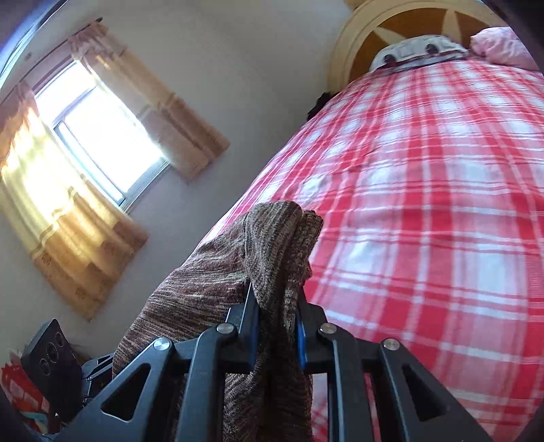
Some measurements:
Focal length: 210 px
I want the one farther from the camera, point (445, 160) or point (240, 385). point (445, 160)
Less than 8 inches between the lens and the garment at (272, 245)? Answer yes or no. yes
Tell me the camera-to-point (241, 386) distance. 3.2 inches
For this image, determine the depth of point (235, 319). 3.3 inches
